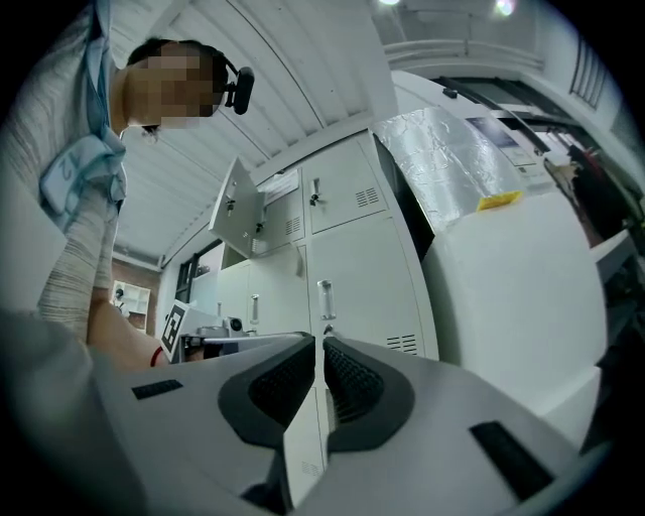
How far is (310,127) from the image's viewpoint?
1.297m

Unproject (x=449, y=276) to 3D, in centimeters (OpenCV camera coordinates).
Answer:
(33.4, 3.4, 31.5)

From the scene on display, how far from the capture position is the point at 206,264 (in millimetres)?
2527

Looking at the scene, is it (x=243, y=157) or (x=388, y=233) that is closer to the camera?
(x=388, y=233)

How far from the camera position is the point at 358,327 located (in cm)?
36.0

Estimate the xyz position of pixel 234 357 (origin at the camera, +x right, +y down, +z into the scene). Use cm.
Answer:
(-4.7, 5.2, 7.1)

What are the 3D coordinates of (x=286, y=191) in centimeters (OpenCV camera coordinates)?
(-15.0, -33.7, 67.2)

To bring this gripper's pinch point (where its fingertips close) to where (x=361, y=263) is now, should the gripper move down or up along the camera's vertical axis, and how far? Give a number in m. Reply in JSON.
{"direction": "up", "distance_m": 0.052}

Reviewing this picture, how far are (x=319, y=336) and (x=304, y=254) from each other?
10.35 inches

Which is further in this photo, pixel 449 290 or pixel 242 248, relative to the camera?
pixel 242 248

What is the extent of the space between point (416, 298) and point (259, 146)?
2.002 m

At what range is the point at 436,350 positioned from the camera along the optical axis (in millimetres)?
267

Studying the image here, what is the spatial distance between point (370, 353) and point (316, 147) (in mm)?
1770

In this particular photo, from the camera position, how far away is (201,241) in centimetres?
251.5

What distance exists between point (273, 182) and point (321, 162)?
0.962 feet

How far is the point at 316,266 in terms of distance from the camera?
0.473m

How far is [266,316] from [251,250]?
0.309m

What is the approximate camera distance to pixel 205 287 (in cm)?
228.1

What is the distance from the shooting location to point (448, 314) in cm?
36.3

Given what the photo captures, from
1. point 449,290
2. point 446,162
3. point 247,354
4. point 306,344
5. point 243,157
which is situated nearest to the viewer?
point 247,354

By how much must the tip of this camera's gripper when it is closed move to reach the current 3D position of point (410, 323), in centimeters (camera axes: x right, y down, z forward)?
(22.3, 8.7, 20.5)

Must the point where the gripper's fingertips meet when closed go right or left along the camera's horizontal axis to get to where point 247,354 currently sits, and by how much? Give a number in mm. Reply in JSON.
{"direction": "left", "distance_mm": 34}

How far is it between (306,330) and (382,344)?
0.214 metres

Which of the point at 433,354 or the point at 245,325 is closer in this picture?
the point at 433,354

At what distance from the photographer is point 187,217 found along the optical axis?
7.179ft

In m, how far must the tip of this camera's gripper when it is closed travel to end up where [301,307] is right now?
0.362

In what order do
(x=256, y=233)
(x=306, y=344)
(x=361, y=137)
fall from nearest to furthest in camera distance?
(x=306, y=344), (x=256, y=233), (x=361, y=137)
